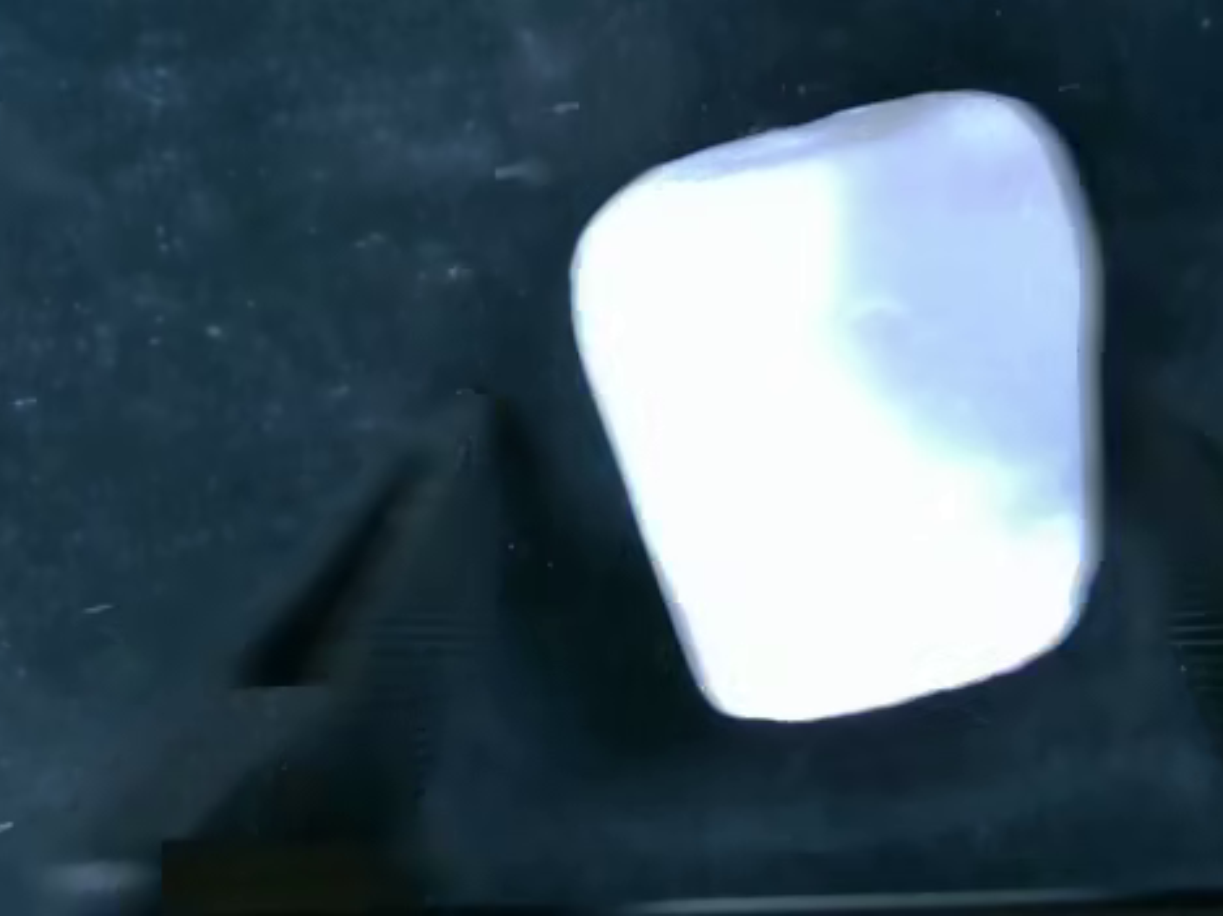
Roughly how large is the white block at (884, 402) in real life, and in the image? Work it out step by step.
True span ≈ 6.3 cm
Edges: (623, 475), (1098, 344)
Span in the image = √((1098 - 623)² + (475 - 344)²) = 493 px
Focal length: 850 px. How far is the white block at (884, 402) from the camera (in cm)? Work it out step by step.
Depth = focal length × true span / span in the image = 850 × 6.3 / 493 = 10.9 cm
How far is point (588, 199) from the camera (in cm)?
10.6
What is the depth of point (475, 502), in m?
0.112
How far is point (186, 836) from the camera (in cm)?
6.2
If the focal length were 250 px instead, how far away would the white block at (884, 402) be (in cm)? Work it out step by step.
Depth = focal length × true span / span in the image = 250 × 6.3 / 493 = 3.2 cm
